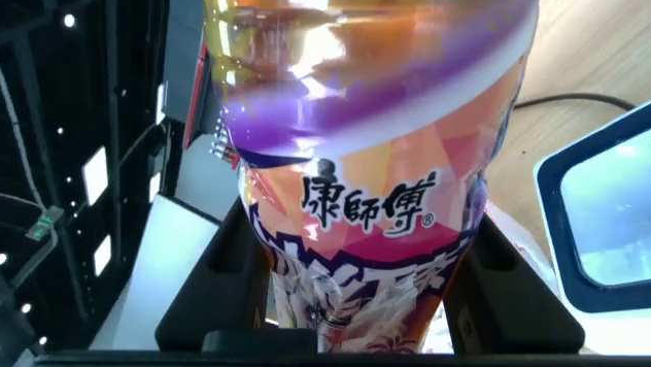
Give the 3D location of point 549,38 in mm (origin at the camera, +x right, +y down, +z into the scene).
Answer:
(243, -157, 370)

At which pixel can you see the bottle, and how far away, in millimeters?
(378, 174), 62 millimeters

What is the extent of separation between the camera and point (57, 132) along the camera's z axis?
111.41 inches

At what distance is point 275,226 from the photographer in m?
0.074

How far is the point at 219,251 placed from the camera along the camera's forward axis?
3.40 inches

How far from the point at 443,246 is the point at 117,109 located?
399.0cm

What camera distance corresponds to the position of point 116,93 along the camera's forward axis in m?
3.303

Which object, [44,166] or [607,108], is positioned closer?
[607,108]

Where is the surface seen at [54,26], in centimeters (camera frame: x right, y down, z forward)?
(-200.0, -115.8, 250.8)

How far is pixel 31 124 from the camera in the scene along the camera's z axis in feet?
8.524

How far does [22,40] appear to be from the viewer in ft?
7.674

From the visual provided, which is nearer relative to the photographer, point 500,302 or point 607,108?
point 500,302

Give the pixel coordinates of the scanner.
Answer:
(605,221)

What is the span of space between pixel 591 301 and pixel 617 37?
24.5 cm

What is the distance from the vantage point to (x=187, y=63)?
1961 mm

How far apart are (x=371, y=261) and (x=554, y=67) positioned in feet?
1.258

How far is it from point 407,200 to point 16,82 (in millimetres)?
3269

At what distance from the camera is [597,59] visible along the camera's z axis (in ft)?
0.991

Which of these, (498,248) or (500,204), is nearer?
(498,248)
